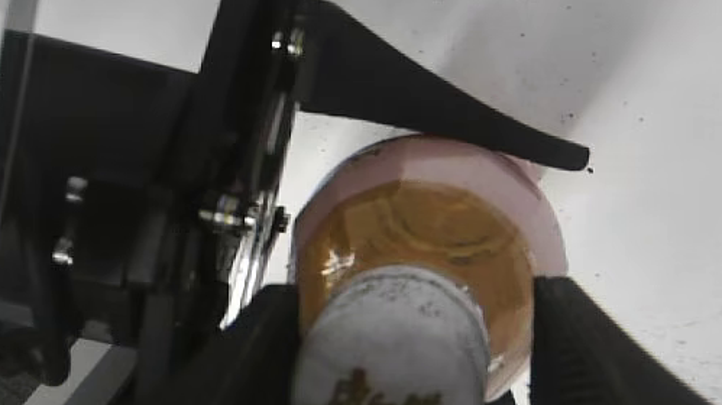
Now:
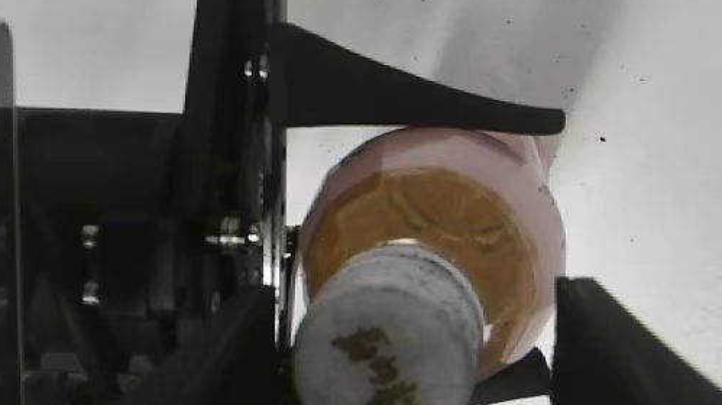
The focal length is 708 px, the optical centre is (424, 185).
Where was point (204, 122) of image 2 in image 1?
[220, 88]
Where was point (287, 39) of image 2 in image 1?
[325, 18]
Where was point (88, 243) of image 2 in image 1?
[72, 197]
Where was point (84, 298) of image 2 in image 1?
[55, 255]
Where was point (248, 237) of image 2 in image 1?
[244, 220]
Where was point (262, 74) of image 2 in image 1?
[292, 49]
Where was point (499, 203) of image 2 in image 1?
[517, 237]
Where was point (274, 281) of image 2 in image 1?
[253, 264]
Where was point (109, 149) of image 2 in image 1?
[110, 97]
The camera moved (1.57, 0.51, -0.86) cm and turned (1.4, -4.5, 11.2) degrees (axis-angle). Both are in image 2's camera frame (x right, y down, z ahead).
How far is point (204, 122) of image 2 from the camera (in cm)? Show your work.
Match in image 1: (220, 88)
Lens distortion: small
Without the rotation = (220, 88) rotated by (-1.4, 4.5, -11.2) degrees = (266, 142)
Shift in x = 266 - 204 = 62 px
Pixels from centre = 266 - 424 = -158 px
Depth = (focal length * move right - pixels from centre * move ahead) / shift = (708 * 1.57 - (-158) * (-0.86)) / 62 = (1111.56 - 135.88) / 62 = 975.68 / 62 = 15.7 cm
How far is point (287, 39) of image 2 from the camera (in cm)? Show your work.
Match in image 1: (325, 18)
Lens distortion: small
Without the rotation = (325, 18) rotated by (-1.4, 4.5, -11.2) degrees = (353, 54)
Shift in x = 353 - 287 = 66 px
Pixels from centre = 353 - 424 = -71 px
Depth = (focal length * move right - pixels from centre * move ahead) / shift = (708 * 1.57 - (-71) * (-0.86)) / 66 = (1111.56 - 61.06) / 66 = 1050.5 / 66 = 15.9 cm
